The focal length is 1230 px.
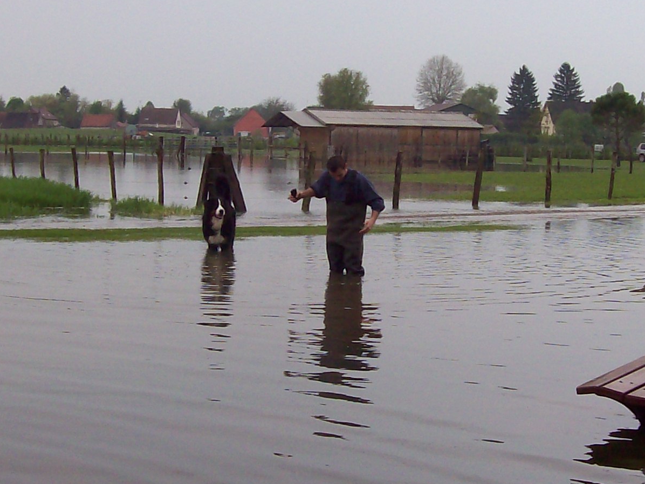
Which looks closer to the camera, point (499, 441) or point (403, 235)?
point (499, 441)

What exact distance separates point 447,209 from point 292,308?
20.8 metres

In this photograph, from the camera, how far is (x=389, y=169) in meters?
62.1

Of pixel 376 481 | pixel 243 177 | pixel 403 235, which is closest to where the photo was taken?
pixel 376 481

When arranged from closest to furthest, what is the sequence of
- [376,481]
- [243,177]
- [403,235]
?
[376,481], [403,235], [243,177]

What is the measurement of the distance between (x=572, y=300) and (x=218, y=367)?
19.8 feet

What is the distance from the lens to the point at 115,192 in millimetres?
33303

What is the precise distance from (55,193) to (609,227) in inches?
556

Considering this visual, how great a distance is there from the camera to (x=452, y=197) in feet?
136

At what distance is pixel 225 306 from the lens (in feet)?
42.9

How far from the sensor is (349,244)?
15652 millimetres

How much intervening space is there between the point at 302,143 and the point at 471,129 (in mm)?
9469

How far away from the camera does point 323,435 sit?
7333 millimetres

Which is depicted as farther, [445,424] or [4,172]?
[4,172]

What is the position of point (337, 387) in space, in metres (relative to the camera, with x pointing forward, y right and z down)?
(8.83, 0.11, 1.04)

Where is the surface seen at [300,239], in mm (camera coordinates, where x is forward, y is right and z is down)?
(22429, -402, -42)

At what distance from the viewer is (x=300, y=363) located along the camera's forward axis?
975 centimetres

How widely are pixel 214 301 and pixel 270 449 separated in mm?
6617

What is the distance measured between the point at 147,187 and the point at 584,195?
1553 cm

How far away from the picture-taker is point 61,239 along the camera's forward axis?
21321mm

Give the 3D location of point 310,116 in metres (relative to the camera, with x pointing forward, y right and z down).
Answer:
(64.68, -0.60, -6.61)

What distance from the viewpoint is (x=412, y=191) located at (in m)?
45.6
